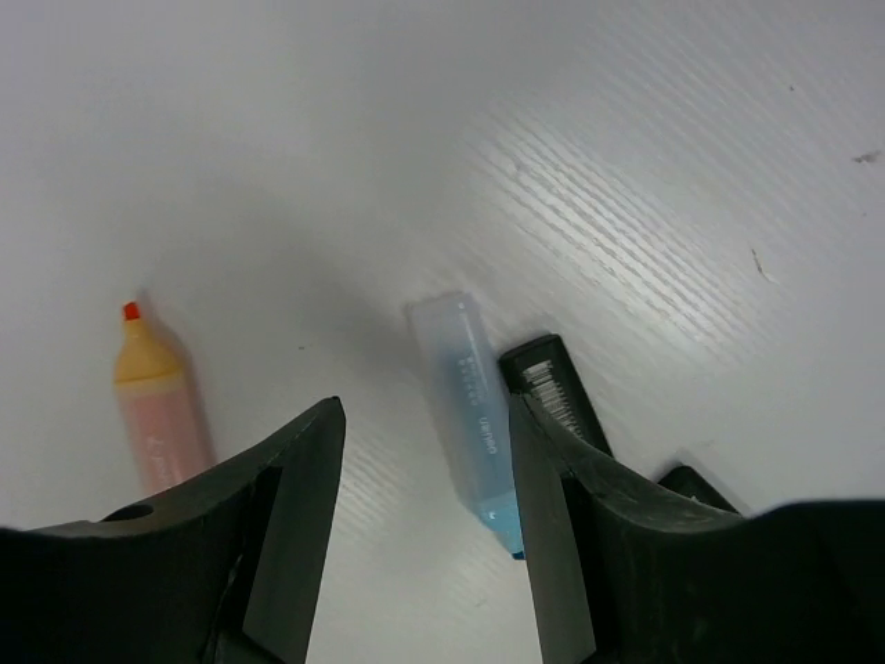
the orange marker at (170, 448) left/right of gripper: Left
fingertip approach distance the orange marker at (170, 448): 1cm
the blue marker at (465, 388) left-right relation to gripper: Right
